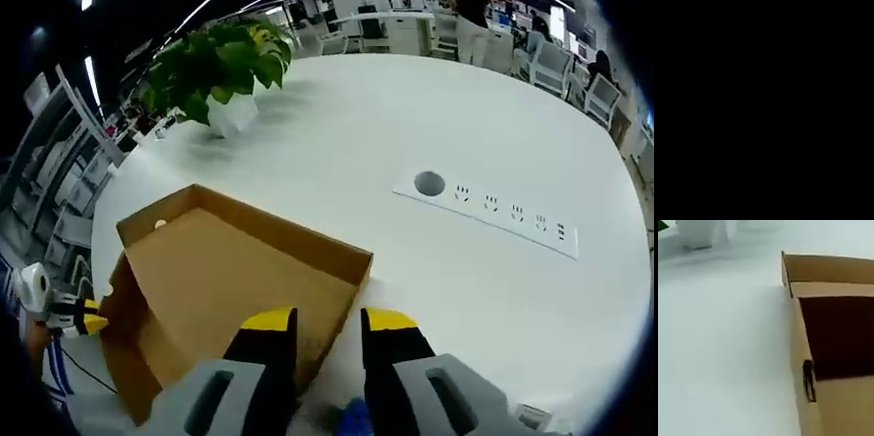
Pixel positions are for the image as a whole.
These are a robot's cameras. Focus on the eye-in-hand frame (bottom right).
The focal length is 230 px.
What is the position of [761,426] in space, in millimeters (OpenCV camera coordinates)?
(-7, 89, 196)

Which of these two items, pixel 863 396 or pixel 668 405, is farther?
pixel 668 405

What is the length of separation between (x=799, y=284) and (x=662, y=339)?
0.649 feet

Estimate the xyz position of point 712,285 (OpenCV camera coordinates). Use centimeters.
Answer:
(-8.8, -6.8, 35.9)

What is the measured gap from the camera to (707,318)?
30.5 centimetres

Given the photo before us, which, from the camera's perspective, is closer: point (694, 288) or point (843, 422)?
point (843, 422)

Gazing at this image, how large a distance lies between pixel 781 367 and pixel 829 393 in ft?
0.214

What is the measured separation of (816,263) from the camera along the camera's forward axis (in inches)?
12.33

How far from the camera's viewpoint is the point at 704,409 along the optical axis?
213mm

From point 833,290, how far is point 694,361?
197 mm

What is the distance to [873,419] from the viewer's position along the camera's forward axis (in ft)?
0.556

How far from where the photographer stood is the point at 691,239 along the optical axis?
45.4cm

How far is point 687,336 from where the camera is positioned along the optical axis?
0.284 metres

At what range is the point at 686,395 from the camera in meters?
0.225

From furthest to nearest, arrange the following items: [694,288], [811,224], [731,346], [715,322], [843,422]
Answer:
1. [811,224]
2. [694,288]
3. [715,322]
4. [731,346]
5. [843,422]

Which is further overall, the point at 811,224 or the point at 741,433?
the point at 811,224

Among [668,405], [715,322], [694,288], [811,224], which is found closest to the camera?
[668,405]

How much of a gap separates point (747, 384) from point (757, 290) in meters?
0.159

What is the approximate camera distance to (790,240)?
0.473 meters

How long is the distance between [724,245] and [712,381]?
0.329m

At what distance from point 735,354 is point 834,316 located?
5.03 inches

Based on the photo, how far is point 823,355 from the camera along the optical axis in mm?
200

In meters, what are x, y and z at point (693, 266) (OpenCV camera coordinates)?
(-0.143, -0.118, 0.414)
